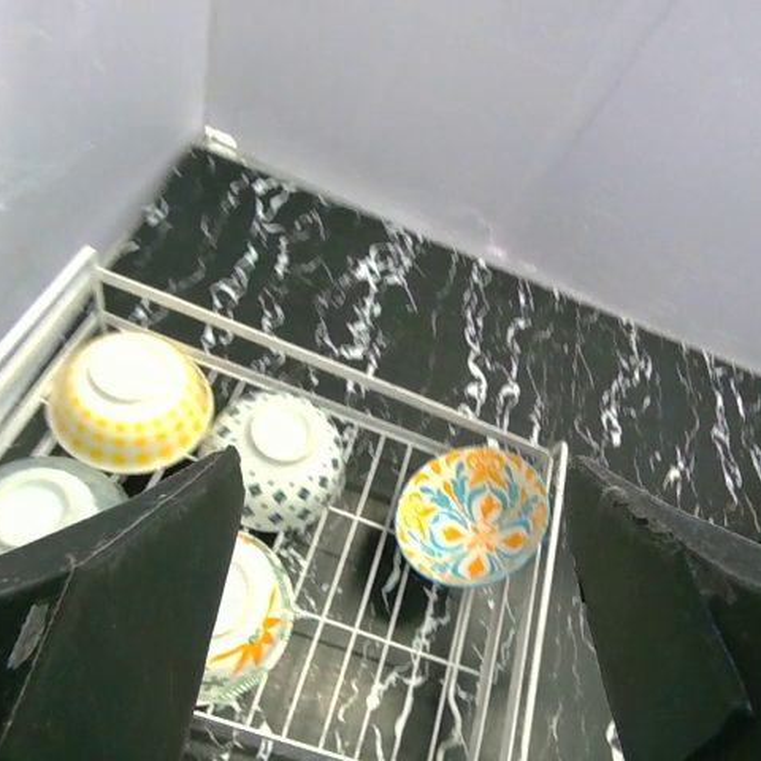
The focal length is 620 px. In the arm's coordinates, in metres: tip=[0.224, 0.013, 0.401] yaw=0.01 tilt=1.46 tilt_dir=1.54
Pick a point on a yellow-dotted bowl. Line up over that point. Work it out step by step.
Yellow-dotted bowl: pixel (129, 405)
Where the gripper would land: (244, 663)
Offset right in the image ≈ -0.107 m
Offset up in the image ≈ 0.161 m
Image right, in the arm's axes = (cos(yaw), sin(yaw)) = (cos(0.01), sin(0.01)) = (1.000, 0.010)
Image up, in the arm's axes = (-sin(yaw), cos(yaw)) = (-0.010, 1.000)
Move = offset right * image right + offset up * image up = -0.107 * (1.000, 0.010) + 0.161 * (-0.010, 1.000) = (-0.109, 0.160) m
Goal = tip + move = (0.224, 0.013) + (-0.109, 0.160) = (0.115, 0.173) m
Length of the move = sqrt((-0.109)^2 + 0.160^2) = 0.194 m
Lined up to begin with (within 0.02 m)? 0.194 >= 0.02, so no
